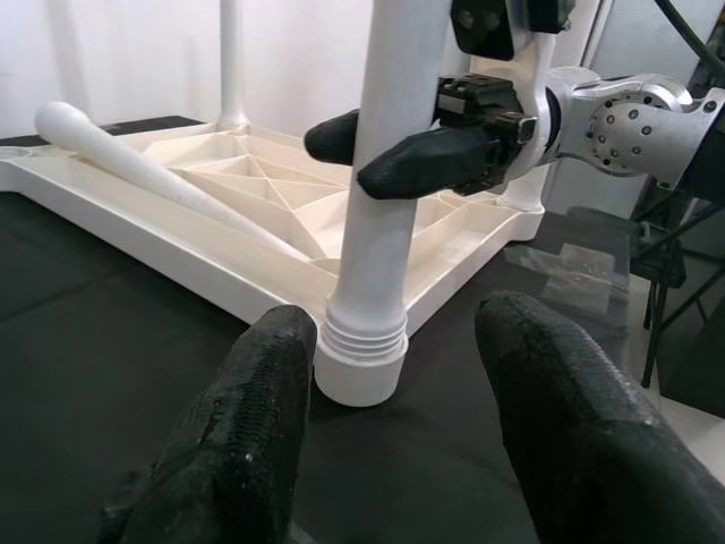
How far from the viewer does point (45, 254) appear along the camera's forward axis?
0.409 meters

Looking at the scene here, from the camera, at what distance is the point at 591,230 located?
0.604 m

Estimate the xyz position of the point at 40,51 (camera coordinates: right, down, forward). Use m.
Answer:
(-0.470, -0.314, 0.676)

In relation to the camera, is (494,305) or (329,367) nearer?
(494,305)

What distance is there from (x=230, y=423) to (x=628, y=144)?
306 mm

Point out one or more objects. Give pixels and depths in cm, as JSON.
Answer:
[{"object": "held leg", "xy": [380, 240], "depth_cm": 24.2}]

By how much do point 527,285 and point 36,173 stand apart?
1.691ft

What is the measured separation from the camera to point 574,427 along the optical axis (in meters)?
0.061

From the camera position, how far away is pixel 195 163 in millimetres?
638

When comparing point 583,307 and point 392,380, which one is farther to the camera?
point 583,307

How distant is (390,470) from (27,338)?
10.15 inches

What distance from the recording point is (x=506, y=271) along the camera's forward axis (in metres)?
0.490

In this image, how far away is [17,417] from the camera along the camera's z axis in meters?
0.257

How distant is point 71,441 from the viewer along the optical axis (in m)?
0.248

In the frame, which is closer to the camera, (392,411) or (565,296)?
(392,411)

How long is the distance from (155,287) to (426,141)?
0.278m

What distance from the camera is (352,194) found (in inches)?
9.42

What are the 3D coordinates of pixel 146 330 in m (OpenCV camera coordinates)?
(-0.158, 0.045, 0.337)
